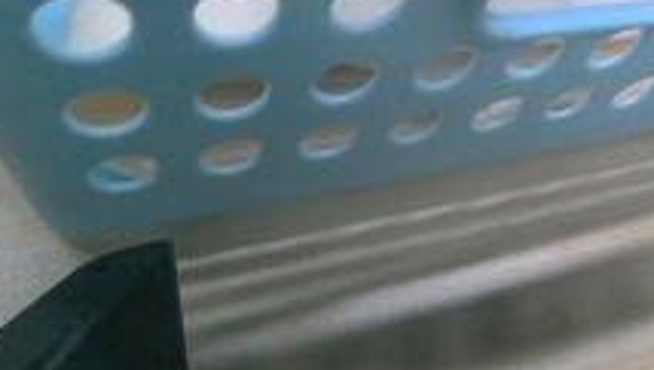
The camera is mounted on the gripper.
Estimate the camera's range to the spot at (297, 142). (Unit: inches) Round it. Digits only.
4

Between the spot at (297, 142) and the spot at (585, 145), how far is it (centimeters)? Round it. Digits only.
7

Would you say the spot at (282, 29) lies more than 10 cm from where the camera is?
Nope.

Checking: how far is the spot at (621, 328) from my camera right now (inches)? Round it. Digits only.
5

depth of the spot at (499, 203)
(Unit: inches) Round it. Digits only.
5

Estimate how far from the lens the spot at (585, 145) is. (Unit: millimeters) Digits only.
143

